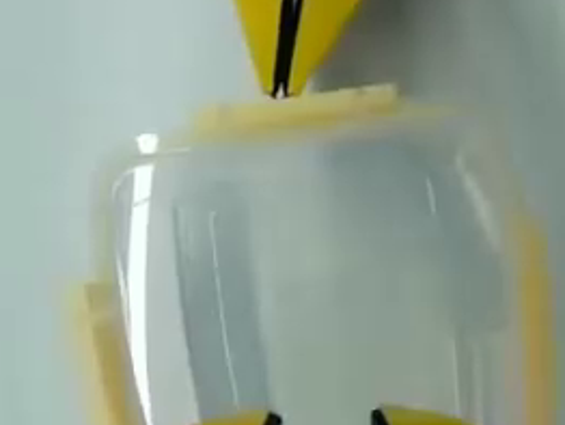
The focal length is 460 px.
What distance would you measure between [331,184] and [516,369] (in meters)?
0.132

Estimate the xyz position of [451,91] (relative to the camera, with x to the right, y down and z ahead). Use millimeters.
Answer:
(83, -60, 208)

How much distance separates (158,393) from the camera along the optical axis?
0.205 meters

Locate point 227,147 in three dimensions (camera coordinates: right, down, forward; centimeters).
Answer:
(-2.6, -3.0, 21.2)

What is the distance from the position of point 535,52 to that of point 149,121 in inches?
8.11

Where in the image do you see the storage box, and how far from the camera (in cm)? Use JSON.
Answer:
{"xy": [318, 311], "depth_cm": 20.4}

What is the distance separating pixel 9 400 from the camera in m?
0.210

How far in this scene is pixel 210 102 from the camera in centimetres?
21.4

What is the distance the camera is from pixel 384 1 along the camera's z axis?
21.4 cm

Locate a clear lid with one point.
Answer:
(328, 236)

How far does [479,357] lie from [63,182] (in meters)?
0.226

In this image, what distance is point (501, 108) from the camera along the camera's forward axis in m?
0.206

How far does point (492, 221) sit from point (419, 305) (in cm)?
5.4

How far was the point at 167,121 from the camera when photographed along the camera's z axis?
0.215 meters

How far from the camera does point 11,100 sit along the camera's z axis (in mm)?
223

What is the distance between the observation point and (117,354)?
208 millimetres
